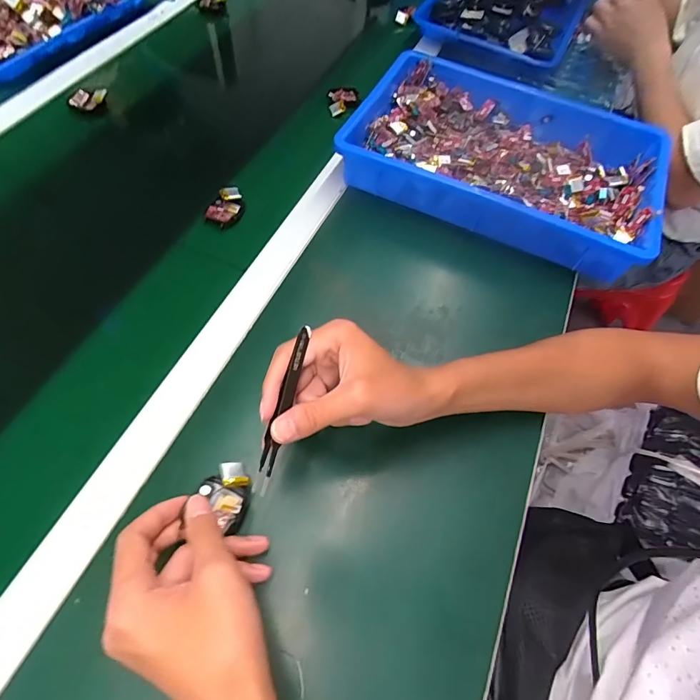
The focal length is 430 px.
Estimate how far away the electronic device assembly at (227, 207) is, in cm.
51.8
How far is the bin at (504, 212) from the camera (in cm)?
55.4
